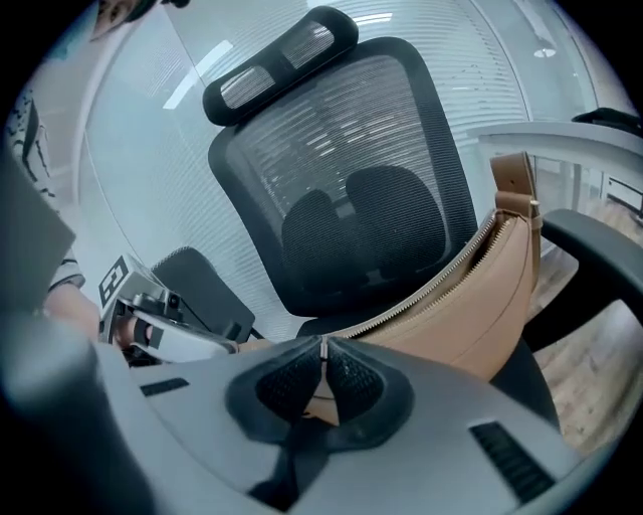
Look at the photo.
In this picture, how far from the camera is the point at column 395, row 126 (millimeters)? 196 mm
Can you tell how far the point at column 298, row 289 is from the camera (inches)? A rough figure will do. 14 in
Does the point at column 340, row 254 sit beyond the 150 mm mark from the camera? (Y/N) Y
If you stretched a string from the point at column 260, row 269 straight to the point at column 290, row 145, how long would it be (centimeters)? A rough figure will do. 49 cm
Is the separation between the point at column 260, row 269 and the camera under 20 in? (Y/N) N
